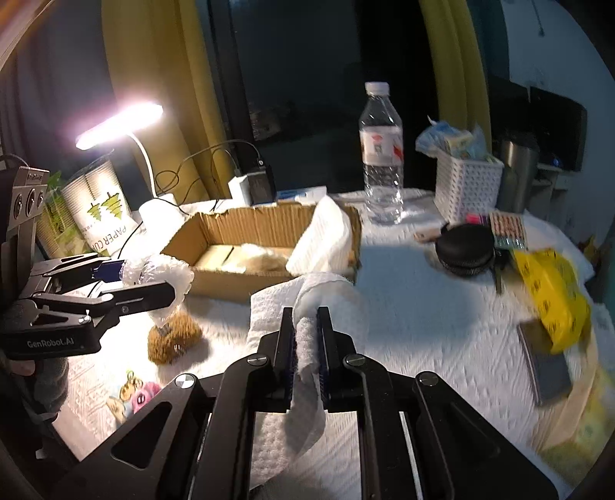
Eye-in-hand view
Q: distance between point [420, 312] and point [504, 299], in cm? 12.1 centimetres
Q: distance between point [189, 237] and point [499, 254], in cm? 46.9 centimetres
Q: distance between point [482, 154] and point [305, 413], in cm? 41.9 centimetres
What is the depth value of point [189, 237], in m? 0.350 metres
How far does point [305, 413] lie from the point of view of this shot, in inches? 3.5 inches
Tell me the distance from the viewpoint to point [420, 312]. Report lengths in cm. 23.3 centimetres
